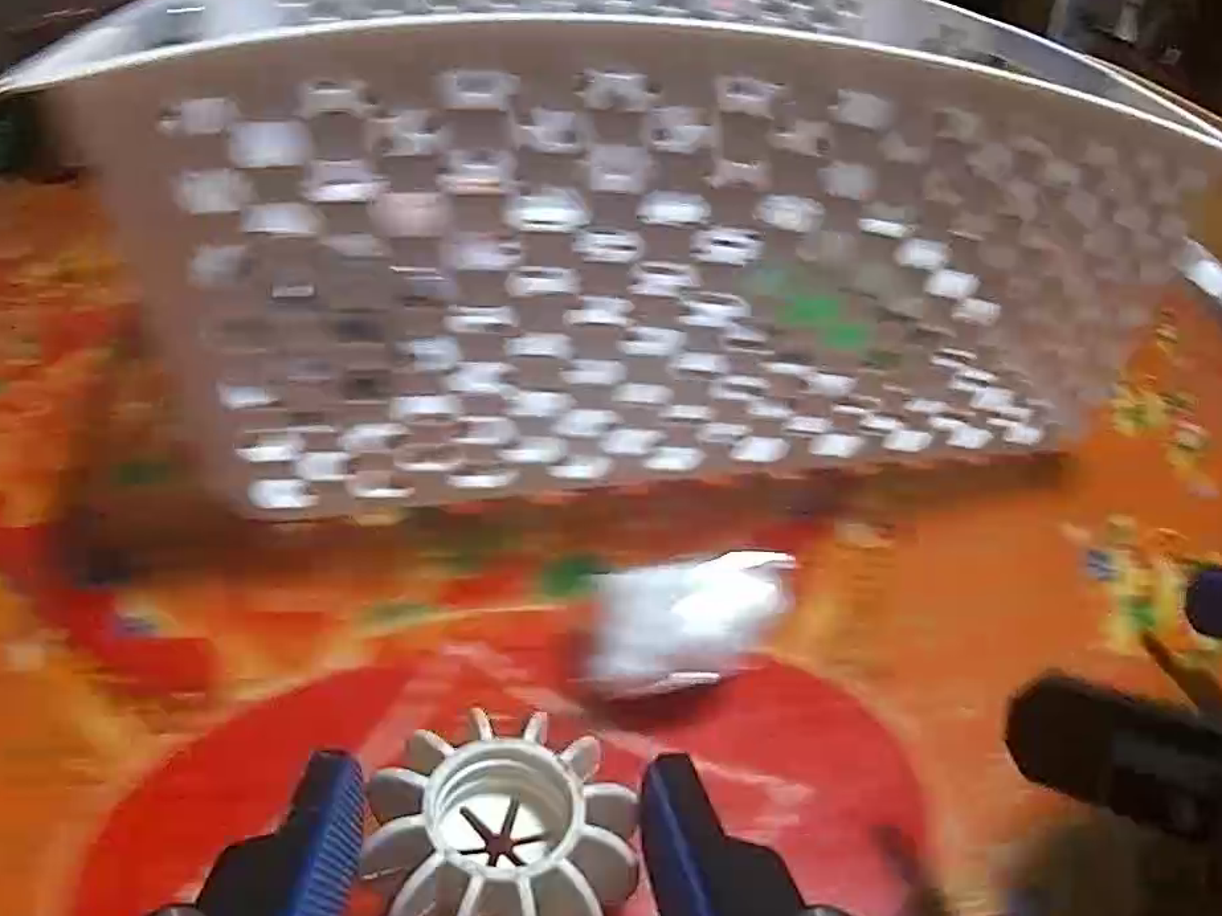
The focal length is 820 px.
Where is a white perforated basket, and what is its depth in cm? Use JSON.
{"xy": [628, 282], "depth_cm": 14.8}
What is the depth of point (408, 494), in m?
0.190
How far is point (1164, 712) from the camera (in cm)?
9.1
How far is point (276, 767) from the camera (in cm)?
16.0
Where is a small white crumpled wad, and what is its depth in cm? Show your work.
Position in the image: (687, 626)
Endpoints: (679, 562), (699, 689)
Span in the image = sqrt((699 - 679)^2 + (689 - 562)^2) = 129 px
Physical span ≈ 2.6 cm
Distance from the camera = focal length * physical span / span in the image = 820 * 2.6 / 129 = 16.5 cm
